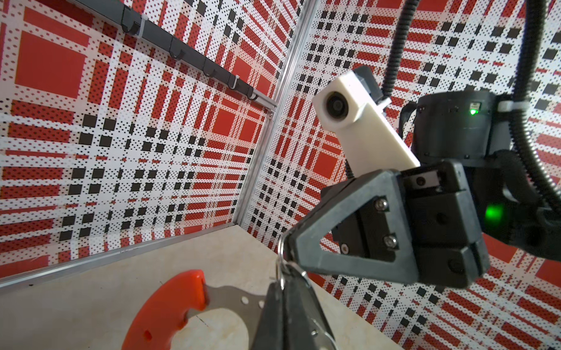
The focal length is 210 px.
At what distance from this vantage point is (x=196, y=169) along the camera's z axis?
24.87 inches

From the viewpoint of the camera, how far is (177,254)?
0.55 metres

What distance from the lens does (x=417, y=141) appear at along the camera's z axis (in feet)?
0.66

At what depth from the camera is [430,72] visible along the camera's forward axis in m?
0.57

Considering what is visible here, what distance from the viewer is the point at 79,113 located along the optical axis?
0.37m

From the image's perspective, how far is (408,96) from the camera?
593mm

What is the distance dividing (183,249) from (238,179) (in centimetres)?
31.0

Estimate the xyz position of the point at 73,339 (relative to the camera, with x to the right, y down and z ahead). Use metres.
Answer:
(-0.309, 0.230, 0.312)

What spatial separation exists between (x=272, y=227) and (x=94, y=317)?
1.779 feet

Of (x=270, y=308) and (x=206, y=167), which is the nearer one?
(x=270, y=308)

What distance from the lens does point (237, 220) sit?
86.4 centimetres

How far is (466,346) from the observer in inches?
20.78

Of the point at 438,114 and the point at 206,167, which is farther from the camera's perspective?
the point at 206,167

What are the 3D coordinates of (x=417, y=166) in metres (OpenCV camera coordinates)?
(0.098, -0.006, 0.147)

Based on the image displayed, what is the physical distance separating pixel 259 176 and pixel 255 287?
0.40m

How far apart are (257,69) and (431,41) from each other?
49.6cm

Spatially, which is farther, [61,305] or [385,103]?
[61,305]

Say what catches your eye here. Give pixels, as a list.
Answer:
- small silver ring [281, 253]
